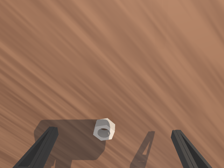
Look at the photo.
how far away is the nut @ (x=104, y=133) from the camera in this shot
13.5cm
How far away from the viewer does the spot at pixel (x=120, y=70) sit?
11.0cm
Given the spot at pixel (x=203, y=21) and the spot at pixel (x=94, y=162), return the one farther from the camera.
the spot at pixel (x=94, y=162)
